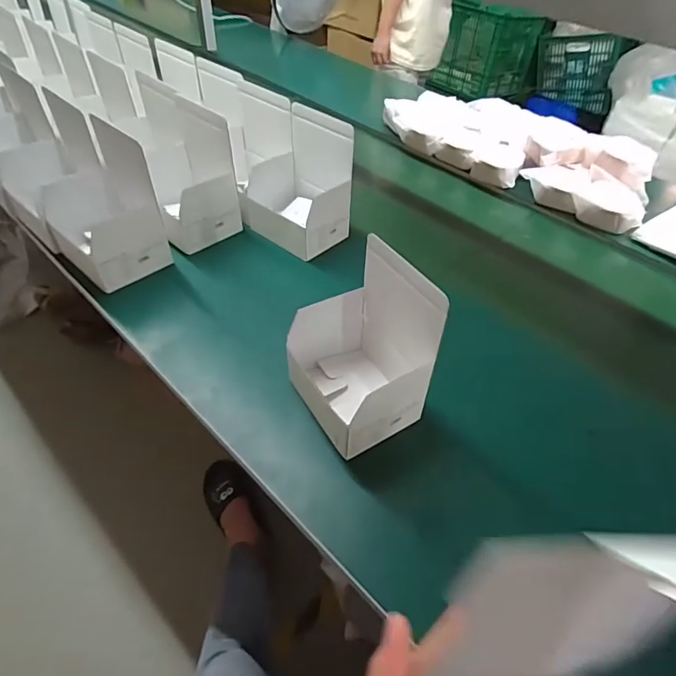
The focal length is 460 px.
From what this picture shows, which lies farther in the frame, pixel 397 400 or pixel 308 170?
pixel 308 170

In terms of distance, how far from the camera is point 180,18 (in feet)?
7.51

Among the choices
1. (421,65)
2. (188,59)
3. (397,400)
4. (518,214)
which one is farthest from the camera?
(421,65)

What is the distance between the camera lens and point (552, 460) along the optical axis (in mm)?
734

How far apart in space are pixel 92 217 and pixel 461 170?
2.626 feet

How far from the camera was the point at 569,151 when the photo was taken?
1027mm

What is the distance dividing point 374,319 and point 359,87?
175.5 cm

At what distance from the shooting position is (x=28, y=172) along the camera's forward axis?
2.752 ft

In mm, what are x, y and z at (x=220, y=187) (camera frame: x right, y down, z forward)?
(-190, -249, 770)

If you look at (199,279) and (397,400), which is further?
(199,279)

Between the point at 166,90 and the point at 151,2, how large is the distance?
74.21 inches

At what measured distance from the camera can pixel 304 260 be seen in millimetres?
809

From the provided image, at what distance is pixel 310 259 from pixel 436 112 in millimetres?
675

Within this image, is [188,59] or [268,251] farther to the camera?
[188,59]

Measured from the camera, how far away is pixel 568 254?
1.01 meters

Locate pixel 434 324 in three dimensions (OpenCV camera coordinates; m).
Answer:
(0.102, -0.014, 0.468)

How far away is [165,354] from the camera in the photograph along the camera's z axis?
0.66 metres

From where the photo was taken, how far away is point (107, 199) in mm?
789

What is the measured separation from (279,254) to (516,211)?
1.977ft

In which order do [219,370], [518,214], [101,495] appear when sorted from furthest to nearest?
[101,495], [518,214], [219,370]

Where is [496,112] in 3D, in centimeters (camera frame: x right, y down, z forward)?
(44.1, -62.4, 122.0)

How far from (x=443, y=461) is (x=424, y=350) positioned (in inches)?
5.36

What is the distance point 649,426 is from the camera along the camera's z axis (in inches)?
25.36
